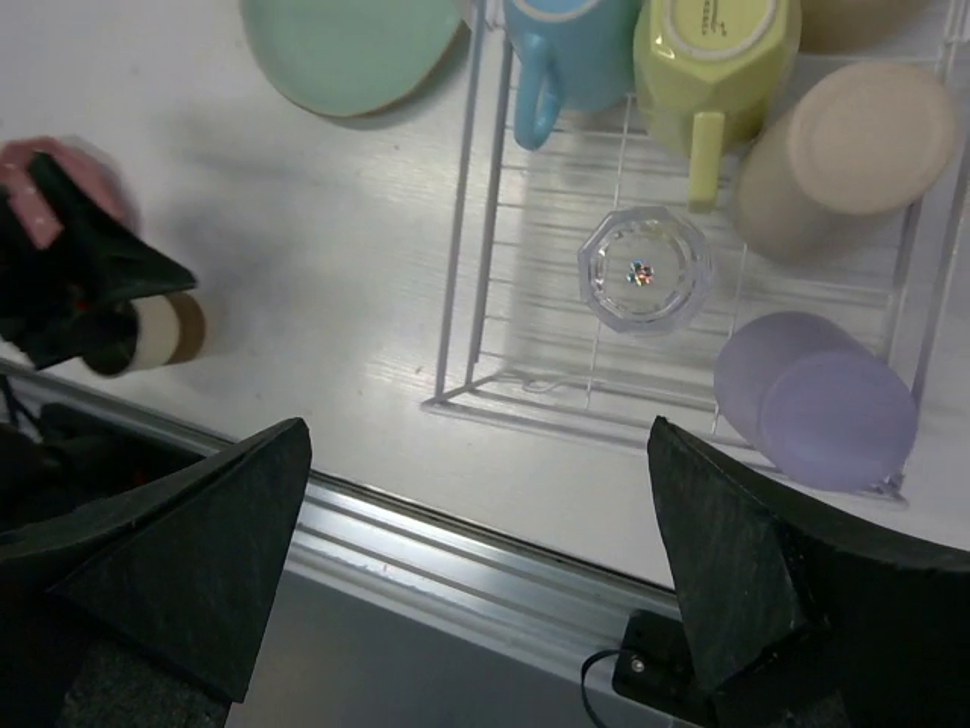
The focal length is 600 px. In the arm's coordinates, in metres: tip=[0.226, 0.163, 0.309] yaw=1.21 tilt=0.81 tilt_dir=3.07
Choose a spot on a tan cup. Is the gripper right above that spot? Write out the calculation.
Tan cup: pixel (867, 143)
Where the gripper would land: (614, 343)
Error right in the image ≈ 0.117 m
Error up in the image ≈ 0.095 m
Image right, in the arm's axes = (cos(yaw), sin(yaw)) = (cos(1.21), sin(1.21)) = (0.353, 0.936)
Image up, in the arm's axes = (-sin(yaw), cos(yaw)) = (-0.936, 0.353)
Move = error right × image right + error up × image up = 0.117 × (0.353, 0.936) + 0.095 × (-0.936, 0.353) = (-0.048, 0.143) m
New position = tip + move = (0.226, 0.163) + (-0.048, 0.143) = (0.178, 0.306) m
Length of the move = √((-0.048)² + 0.143²) = 0.151 m
Lined up (within 0.02 m)? 0.151 ≥ 0.02, so no
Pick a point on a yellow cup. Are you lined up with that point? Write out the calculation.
Yellow cup: pixel (713, 59)
Where the gripper would land: (614, 343)
Error right in the image ≈ 0.058 m
Error up in the image ≈ 0.140 m
Image right, in the arm's axes = (cos(yaw), sin(yaw)) = (cos(1.21), sin(1.21)) = (0.353, 0.936)
Image up, in the arm's axes = (-sin(yaw), cos(yaw)) = (-0.936, 0.353)
Move = error right × image right + error up × image up = 0.058 × (0.353, 0.936) + 0.140 × (-0.936, 0.353) = (-0.111, 0.104) m
New position = tip + move = (0.226, 0.163) + (-0.111, 0.104) = (0.115, 0.267) m
Length of the move = √((-0.111)² + 0.104²) = 0.152 m
Lined up (within 0.02 m)? 0.152 ≥ 0.02, so no
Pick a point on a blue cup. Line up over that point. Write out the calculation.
Blue cup: pixel (573, 44)
Where the gripper would land: (614, 343)
Error right in the image ≈ -0.010 m
Error up in the image ≈ 0.164 m
Image right, in the arm's axes = (cos(yaw), sin(yaw)) = (cos(1.21), sin(1.21)) = (0.353, 0.936)
Image up, in the arm's axes = (-sin(yaw), cos(yaw)) = (-0.936, 0.353)
Move = error right × image right + error up × image up = -0.010 × (0.353, 0.936) + 0.164 × (-0.936, 0.353) = (-0.157, 0.049) m
New position = tip + move = (0.226, 0.163) + (-0.157, 0.049) = (0.069, 0.212) m
Length of the move = √((-0.157)² + 0.049²) = 0.164 m
Already lined up (within 0.02 m)? 0.164 ≥ 0.02, so no
